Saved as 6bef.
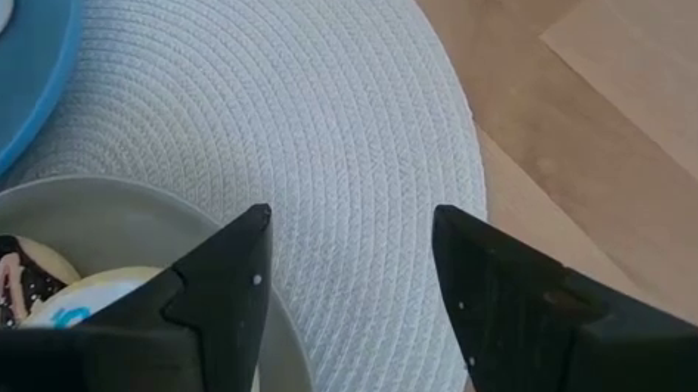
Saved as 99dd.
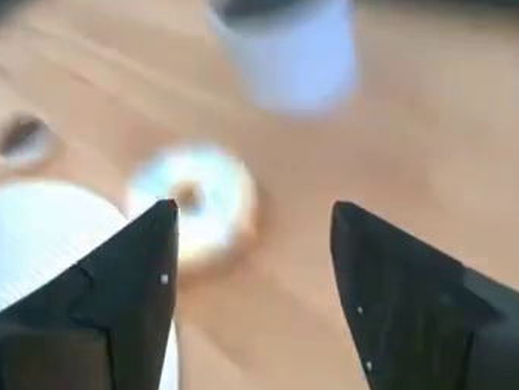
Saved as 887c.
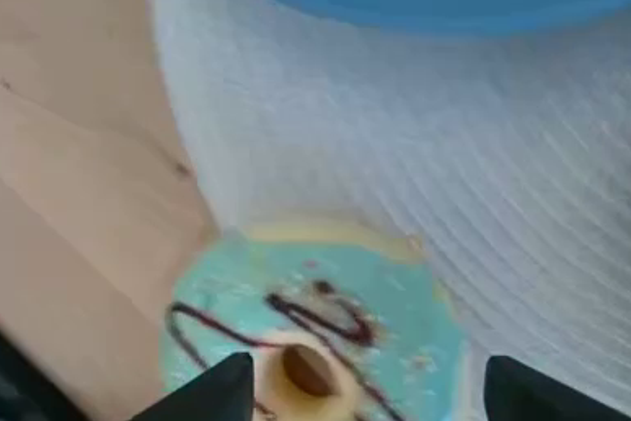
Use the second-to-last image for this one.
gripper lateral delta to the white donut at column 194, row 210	Left by 24 millimeters
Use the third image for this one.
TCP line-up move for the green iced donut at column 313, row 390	Left by 14 millimeters / down by 12 millimeters
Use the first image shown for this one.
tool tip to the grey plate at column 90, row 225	142 millimeters
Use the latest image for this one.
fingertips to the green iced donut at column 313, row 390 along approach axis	13 millimeters
